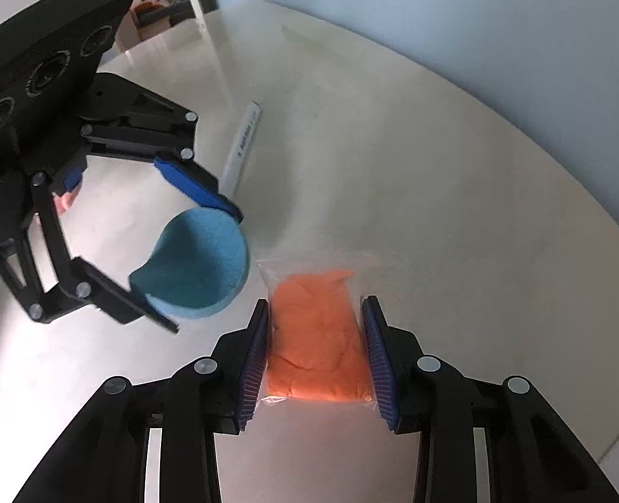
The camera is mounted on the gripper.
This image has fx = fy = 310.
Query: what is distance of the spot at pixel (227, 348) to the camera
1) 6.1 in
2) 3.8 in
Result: 2) 3.8 in
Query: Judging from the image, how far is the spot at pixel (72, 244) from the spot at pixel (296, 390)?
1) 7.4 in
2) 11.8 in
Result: 2) 11.8 in
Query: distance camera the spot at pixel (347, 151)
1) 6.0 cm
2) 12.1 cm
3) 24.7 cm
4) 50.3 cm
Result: 3) 24.7 cm
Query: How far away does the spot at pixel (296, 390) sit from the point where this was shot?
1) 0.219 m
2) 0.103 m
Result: 2) 0.103 m
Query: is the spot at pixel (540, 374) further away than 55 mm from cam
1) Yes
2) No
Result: 1) Yes
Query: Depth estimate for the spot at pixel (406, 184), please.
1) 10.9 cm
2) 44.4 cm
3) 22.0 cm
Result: 3) 22.0 cm
